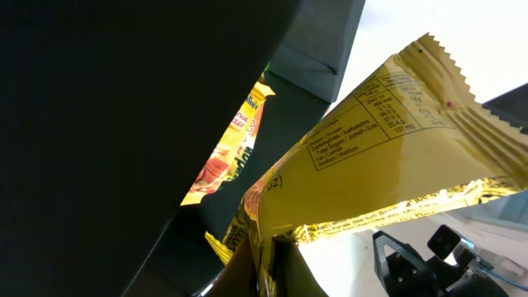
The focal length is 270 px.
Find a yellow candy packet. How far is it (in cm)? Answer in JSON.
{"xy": [223, 168], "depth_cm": 19.5}
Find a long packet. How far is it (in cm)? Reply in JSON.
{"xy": [409, 155], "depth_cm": 7.6}
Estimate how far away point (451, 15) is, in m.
0.468
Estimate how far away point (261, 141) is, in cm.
25.4
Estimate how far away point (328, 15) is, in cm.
13.1
